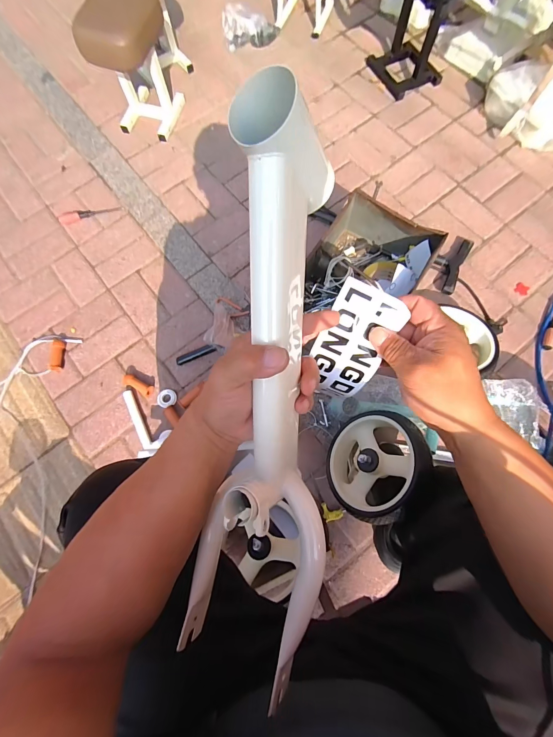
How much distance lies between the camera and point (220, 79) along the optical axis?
44.65 inches

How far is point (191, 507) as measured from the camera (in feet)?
0.914

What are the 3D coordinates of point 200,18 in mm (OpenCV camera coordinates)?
(-291, -1335, 1198)

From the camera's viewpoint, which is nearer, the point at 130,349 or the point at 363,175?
the point at 130,349

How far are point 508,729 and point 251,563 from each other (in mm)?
486

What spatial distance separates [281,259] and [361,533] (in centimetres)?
74.4

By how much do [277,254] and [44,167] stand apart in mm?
1265

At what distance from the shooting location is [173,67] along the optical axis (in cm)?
112.2

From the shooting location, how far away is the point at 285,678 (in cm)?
29.2

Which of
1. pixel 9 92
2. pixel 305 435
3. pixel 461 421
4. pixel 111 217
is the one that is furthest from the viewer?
pixel 9 92

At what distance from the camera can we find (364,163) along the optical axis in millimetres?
1044

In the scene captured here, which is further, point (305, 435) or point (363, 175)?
point (363, 175)

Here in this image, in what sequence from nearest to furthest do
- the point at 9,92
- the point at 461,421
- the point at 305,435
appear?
the point at 461,421 < the point at 305,435 < the point at 9,92

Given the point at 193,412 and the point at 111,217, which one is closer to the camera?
the point at 193,412

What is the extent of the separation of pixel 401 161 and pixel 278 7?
2.571 ft

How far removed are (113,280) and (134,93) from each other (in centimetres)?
67.1

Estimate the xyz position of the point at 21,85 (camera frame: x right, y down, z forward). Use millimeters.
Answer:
(-905, -1007, 1117)

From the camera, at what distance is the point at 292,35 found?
1168mm

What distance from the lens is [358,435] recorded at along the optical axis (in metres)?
0.765

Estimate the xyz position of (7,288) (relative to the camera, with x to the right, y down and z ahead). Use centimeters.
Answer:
(-78.1, -23.2, 91.2)

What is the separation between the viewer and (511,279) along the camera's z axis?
0.936 m

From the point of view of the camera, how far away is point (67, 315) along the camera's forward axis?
91.1 centimetres

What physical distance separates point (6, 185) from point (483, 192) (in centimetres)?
154.3
